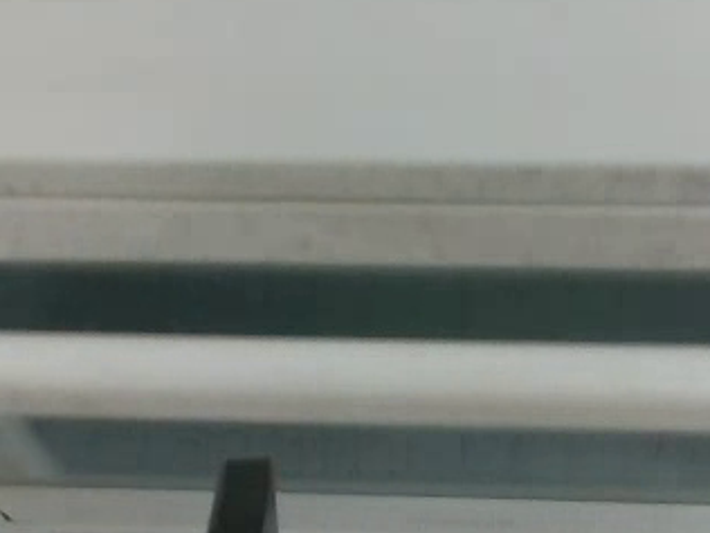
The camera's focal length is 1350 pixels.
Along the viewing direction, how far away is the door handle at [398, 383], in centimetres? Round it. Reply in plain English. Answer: The distance between the lens and the door handle at [398, 383] is 32 centimeters.
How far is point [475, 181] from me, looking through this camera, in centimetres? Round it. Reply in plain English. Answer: The range from the camera to point [475, 181] is 33 centimeters.
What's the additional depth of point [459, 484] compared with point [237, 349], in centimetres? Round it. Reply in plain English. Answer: The distance from the camera to point [459, 484] exceeds that to point [237, 349] by 20 centimeters.
